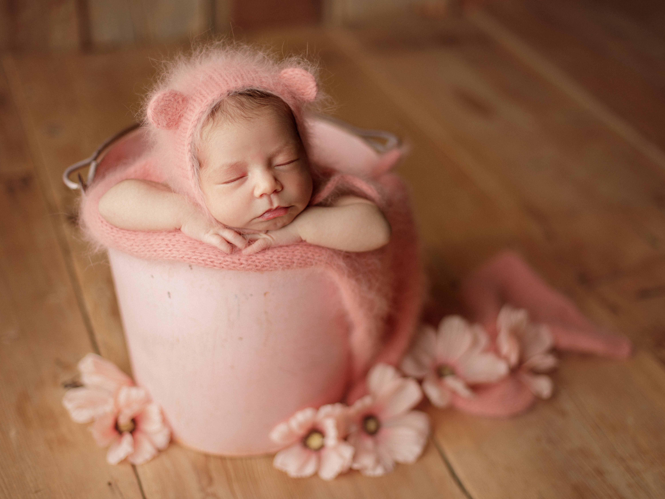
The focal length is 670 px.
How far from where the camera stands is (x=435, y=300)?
1116 millimetres

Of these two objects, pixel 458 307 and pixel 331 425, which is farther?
pixel 458 307

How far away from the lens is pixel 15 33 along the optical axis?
161cm

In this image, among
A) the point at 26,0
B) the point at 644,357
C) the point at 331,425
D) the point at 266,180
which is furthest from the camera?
the point at 26,0

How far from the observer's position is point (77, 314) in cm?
103

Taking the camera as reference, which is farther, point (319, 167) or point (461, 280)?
point (461, 280)

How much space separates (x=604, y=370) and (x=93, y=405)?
737 mm

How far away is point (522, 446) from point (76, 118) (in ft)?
3.69

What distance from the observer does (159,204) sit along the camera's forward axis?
717mm

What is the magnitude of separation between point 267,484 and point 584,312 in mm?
603

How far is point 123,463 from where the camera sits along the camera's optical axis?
0.83 metres

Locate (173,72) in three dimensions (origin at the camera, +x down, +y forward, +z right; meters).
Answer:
(-0.20, 0.75, -0.18)

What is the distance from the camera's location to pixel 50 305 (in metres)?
1.04

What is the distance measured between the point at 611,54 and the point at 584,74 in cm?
16

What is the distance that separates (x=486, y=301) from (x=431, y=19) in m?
1.21

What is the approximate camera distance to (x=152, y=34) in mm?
1743

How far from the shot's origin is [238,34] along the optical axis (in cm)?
179

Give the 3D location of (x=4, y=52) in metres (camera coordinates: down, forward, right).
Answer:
(-0.48, 1.64, -0.80)

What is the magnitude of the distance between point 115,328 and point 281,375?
36 centimetres

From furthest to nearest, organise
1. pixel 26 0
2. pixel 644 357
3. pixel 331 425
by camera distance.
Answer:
pixel 26 0
pixel 644 357
pixel 331 425

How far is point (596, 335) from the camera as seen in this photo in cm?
103

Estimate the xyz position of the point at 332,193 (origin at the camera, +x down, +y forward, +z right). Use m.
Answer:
(-0.07, 0.79, 0.00)
